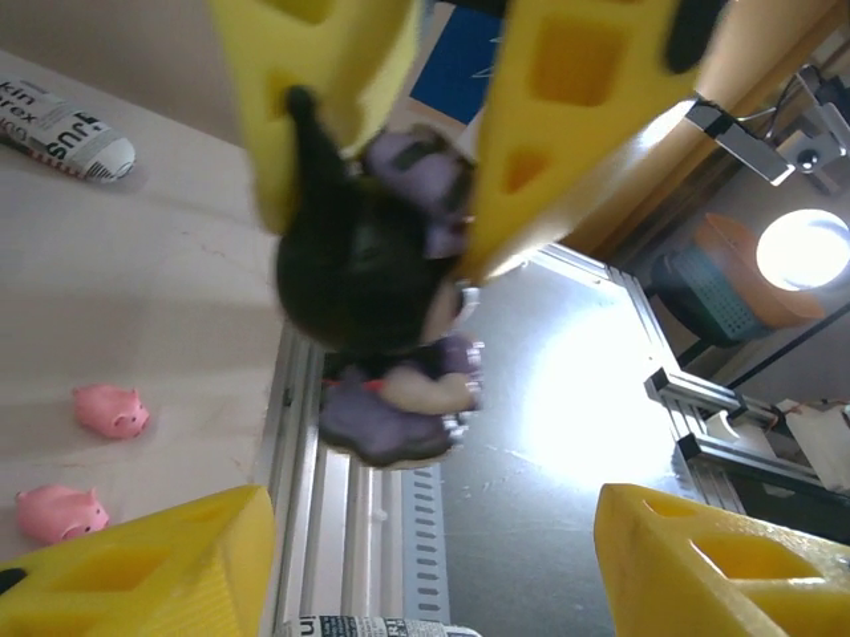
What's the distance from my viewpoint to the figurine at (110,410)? In camera coordinates, the figurine at (110,410) has a depth of 13.8 inches.
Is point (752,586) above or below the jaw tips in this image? Point (752,586) appears below the jaw tips in the image.
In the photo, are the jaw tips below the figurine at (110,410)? Yes.
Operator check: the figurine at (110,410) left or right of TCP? With respect to the fingers, the figurine at (110,410) is located on the left.
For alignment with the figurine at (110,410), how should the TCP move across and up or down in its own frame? The sideways and vertical offset from the gripper's axis to the figurine at (110,410) is 8.5 inches left and 5.4 inches down.
